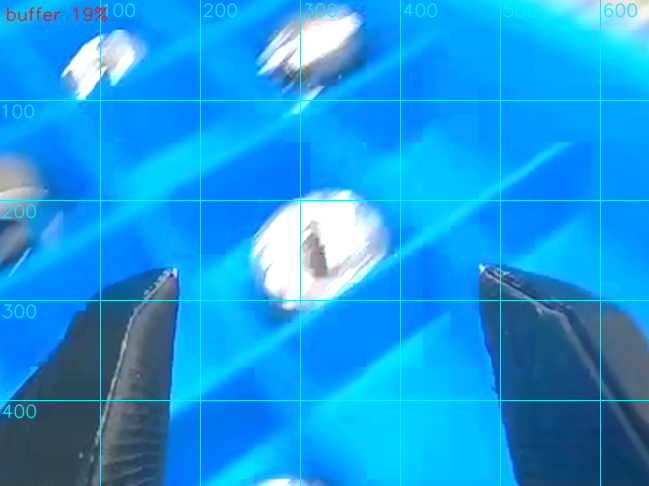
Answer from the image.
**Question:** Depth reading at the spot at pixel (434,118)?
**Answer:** 221 millimetres

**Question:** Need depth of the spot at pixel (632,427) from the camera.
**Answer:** 67 millimetres

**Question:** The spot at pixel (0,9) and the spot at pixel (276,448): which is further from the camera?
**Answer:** the spot at pixel (0,9)

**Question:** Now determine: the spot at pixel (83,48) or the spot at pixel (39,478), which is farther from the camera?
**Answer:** the spot at pixel (83,48)

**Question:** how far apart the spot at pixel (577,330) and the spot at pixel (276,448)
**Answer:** 93 millimetres

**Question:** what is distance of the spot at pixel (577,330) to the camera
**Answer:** 80 millimetres

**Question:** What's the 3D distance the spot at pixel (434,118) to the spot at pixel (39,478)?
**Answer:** 183 millimetres

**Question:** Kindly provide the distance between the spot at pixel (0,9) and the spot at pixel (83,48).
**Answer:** 32 millimetres

